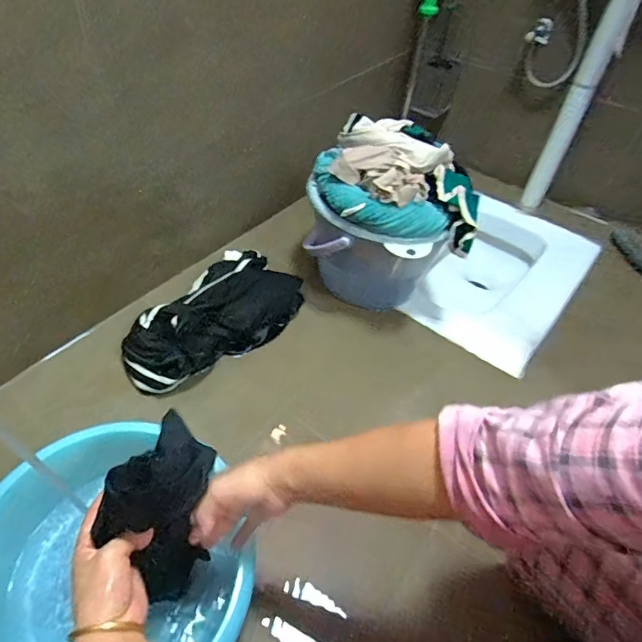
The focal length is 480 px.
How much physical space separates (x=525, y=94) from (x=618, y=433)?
3.734ft

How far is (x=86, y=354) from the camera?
35.06 inches

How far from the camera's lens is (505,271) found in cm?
134.0

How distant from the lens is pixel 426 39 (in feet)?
3.893

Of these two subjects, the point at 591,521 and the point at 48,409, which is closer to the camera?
the point at 591,521

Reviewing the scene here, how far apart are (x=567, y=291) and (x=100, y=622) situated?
4.025ft

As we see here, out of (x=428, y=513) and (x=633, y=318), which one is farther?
(x=633, y=318)

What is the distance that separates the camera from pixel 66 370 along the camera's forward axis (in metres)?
0.857

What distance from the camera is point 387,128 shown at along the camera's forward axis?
0.864 m

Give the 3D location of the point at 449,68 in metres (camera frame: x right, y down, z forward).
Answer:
(0.326, -0.655, 1.250)

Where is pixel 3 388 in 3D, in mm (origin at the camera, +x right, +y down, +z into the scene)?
(-537, 114, 770)

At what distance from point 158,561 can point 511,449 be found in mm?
486

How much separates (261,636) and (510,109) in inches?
49.52

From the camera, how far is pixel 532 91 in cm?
118.4

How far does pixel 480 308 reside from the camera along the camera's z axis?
1366 mm

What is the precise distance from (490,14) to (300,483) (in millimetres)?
1099

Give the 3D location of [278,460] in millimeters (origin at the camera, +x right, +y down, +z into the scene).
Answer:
(-44, 136, 479)

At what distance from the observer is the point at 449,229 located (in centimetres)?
85.4

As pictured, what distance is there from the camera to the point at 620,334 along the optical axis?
1.139 m

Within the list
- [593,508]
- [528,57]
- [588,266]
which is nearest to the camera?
[593,508]

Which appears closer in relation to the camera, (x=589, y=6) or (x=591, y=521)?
(x=591, y=521)

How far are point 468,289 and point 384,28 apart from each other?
27.59 inches

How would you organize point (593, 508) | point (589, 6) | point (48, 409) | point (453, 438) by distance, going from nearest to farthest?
1. point (593, 508)
2. point (453, 438)
3. point (48, 409)
4. point (589, 6)
